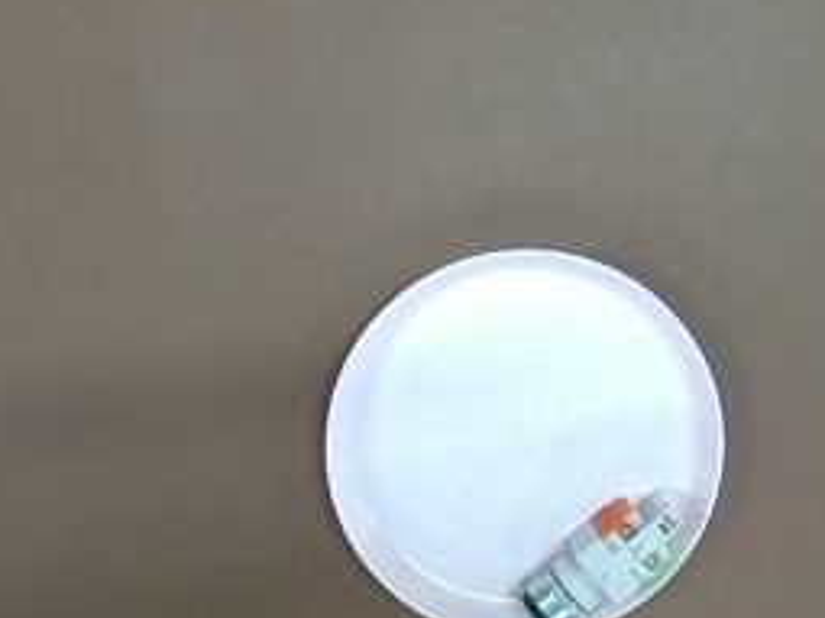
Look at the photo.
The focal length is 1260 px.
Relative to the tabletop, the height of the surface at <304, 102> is zero inches.
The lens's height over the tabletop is twenty-three inches.
